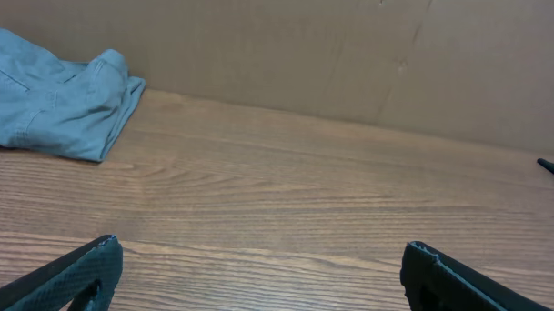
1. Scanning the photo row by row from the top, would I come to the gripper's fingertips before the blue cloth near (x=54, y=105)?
No.
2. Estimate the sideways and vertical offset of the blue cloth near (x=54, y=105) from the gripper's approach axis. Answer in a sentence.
The in-plane displacement from the gripper axis to the blue cloth near (x=54, y=105) amounts to 0.270m left and 0.044m down.
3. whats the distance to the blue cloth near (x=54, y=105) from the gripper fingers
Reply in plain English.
Straight-line range from the fingertips to the blue cloth near (x=54, y=105): 0.400m.
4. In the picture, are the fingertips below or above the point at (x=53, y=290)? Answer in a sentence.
In the picture, the fingertips are above the point at (x=53, y=290).
